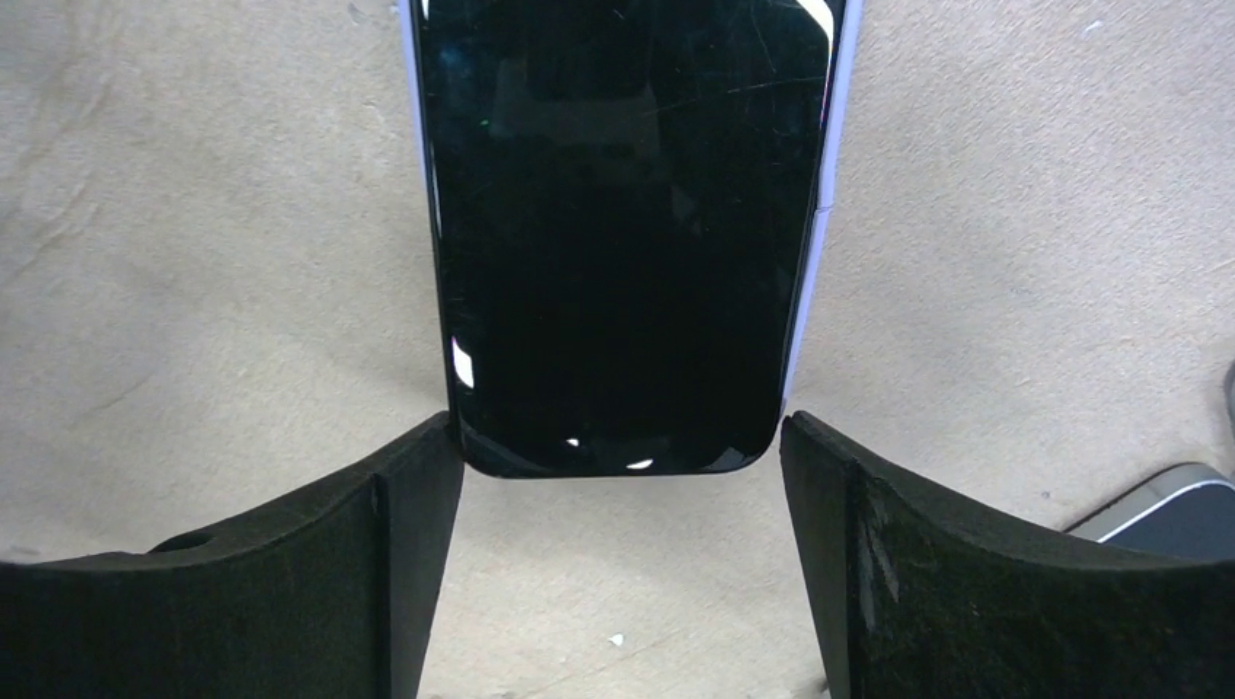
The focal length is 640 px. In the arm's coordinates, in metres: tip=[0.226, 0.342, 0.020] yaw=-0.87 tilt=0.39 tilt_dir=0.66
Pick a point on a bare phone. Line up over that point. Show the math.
Bare phone: pixel (1168, 517)
Going straight down, the gripper lands at: (622, 424)
Offset right in the picture: about 0.153 m
Offset up in the picture: about -0.039 m
Picture right, in the arm's axes = (cos(yaw), sin(yaw)) = (cos(-0.87), sin(-0.87)) = (0.645, -0.764)
Picture up, in the arm's axes = (-sin(yaw), cos(yaw)) = (0.764, 0.645)
Move = offset right * picture right + offset up * picture up = 0.153 * (0.645, -0.764) + (-0.039) * (0.764, 0.645) = (0.069, -0.142) m
New position = tip + move = (0.226, 0.342) + (0.069, -0.142) = (0.295, 0.200) m
Length of the move = sqrt(0.069^2 + (-0.142)^2) = 0.158 m
Lined up already (within 0.02 m)? 0.158 >= 0.02, so no
